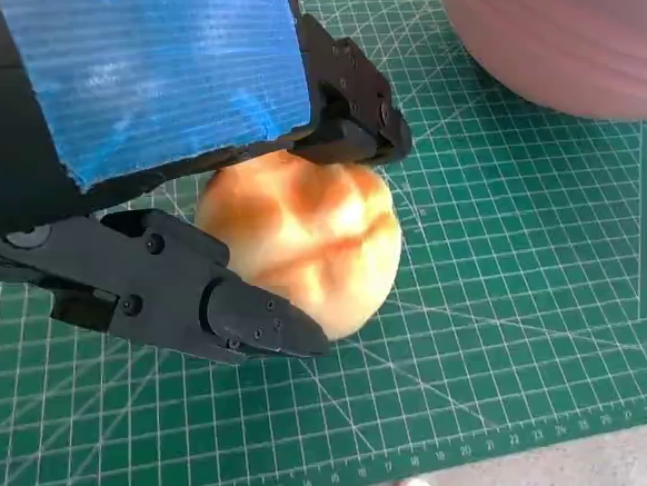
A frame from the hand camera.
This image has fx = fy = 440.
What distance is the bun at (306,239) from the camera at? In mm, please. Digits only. 132
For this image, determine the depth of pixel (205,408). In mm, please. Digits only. 153
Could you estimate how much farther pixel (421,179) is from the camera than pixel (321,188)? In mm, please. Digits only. 74
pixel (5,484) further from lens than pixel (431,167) No.
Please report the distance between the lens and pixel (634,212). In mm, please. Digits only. 214
